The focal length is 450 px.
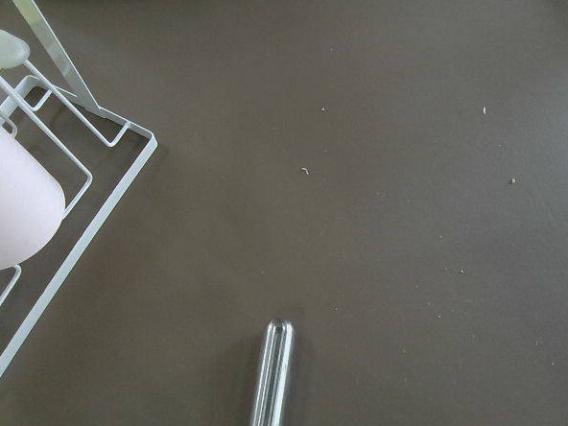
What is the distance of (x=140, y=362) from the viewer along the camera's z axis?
319 millimetres

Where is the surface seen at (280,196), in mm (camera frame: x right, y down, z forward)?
(-3, -14, 370)

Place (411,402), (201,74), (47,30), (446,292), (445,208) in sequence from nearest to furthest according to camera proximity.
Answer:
(47,30) → (411,402) → (446,292) → (445,208) → (201,74)

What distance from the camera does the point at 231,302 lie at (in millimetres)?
338

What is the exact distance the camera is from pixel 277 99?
0.403 meters

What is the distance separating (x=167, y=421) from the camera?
1.006 ft

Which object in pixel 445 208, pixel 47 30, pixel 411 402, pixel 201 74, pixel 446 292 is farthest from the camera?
pixel 201 74

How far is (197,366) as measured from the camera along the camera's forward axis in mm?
321

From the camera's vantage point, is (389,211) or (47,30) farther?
(389,211)

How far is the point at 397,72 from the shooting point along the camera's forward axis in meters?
0.420

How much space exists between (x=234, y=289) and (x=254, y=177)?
95 mm

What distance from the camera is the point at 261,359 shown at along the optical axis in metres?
0.315

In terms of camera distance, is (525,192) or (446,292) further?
(525,192)

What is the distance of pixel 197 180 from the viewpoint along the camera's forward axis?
1.218 ft

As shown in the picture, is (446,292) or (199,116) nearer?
(446,292)

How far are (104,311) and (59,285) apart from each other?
40 mm

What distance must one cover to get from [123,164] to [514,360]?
0.343 meters

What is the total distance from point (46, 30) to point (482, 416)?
1.310 feet

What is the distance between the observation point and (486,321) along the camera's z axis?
34.2 cm

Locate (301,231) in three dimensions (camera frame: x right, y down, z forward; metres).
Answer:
(0.014, 0.015, 0.360)

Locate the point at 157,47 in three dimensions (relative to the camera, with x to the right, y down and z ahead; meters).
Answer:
(-0.118, -0.155, 0.417)

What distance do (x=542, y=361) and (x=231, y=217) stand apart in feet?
0.852

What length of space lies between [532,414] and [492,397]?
3.0 cm
